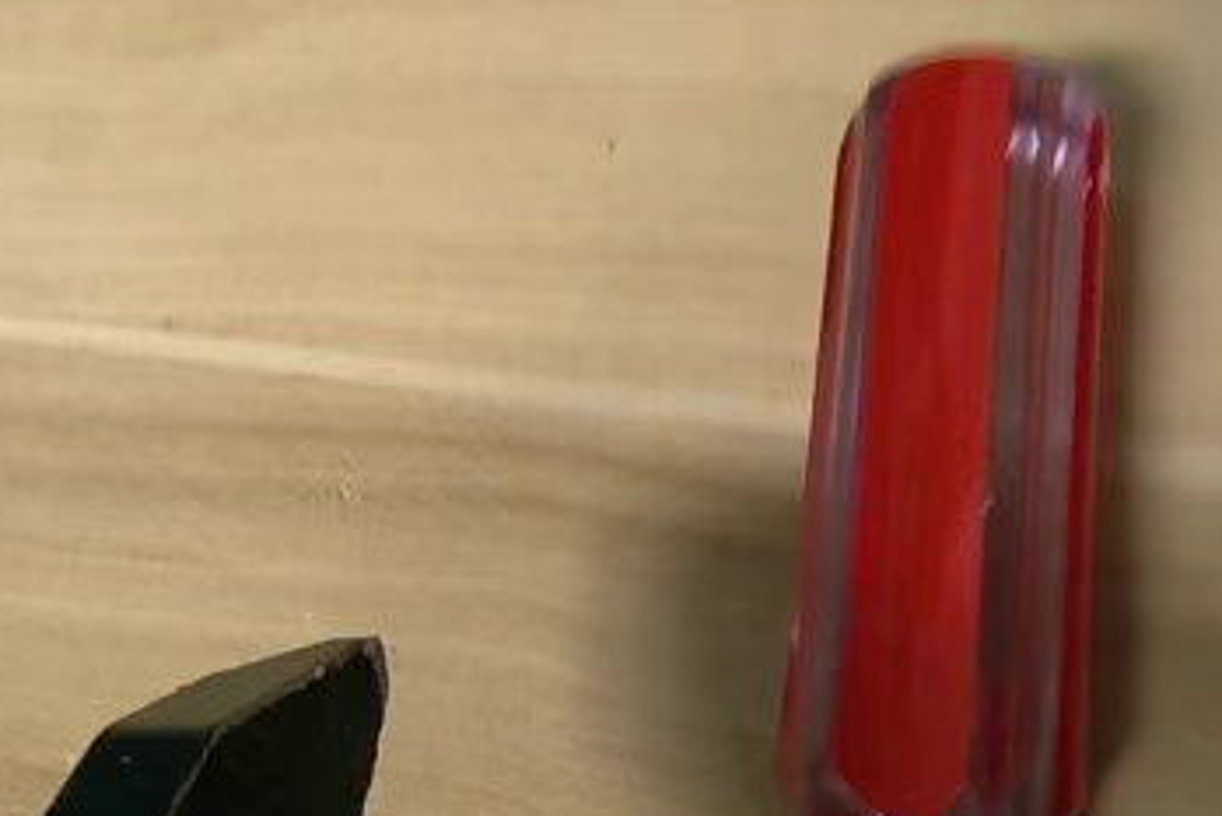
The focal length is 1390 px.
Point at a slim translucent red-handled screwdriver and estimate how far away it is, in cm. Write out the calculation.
Location: (943, 593)
Opposite edges: (780, 711), (1087, 738)
Span in pixels = √((1087 - 780)² + (738 - 711)²) = 308 px
True span ≈ 2.4 cm
Distance = focal length · true span / span in pixels = 1390 · 2.4 / 308 = 10.8 cm
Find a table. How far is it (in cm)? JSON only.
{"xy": [141, 106], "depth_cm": 17.4}
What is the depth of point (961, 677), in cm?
10.2
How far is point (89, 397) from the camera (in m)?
0.168
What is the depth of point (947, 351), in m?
0.107
